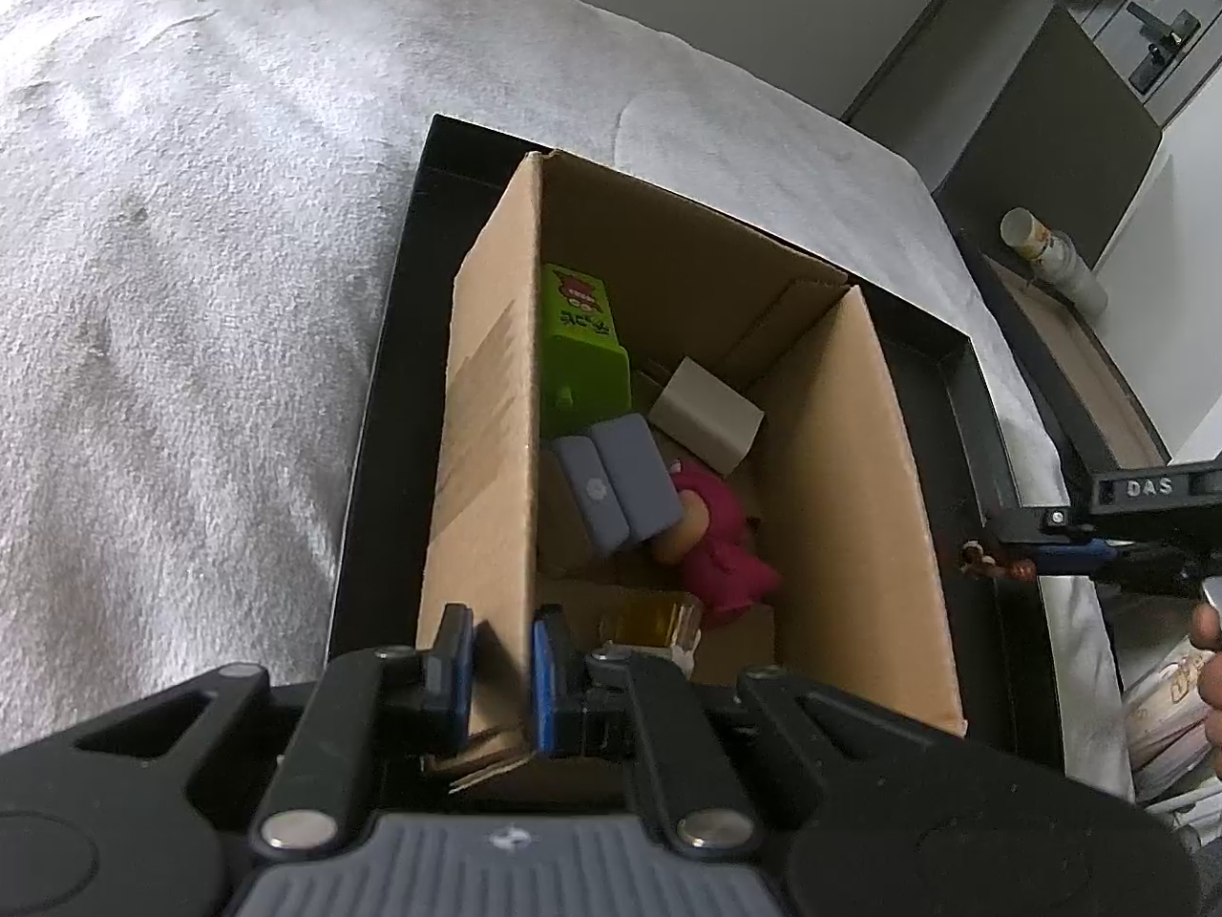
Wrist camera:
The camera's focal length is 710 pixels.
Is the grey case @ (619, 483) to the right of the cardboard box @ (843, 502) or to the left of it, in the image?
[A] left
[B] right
[A]

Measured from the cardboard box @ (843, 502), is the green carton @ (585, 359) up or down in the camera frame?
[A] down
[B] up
[B]

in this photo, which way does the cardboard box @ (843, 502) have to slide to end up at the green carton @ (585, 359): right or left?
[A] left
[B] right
[A]

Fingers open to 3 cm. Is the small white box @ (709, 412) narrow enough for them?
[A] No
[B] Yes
[A]

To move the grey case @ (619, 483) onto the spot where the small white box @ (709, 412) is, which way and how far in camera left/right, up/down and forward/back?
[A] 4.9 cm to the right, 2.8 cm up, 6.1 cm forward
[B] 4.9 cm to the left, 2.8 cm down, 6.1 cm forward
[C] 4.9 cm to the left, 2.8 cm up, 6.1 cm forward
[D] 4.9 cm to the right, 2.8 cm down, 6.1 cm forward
[A]

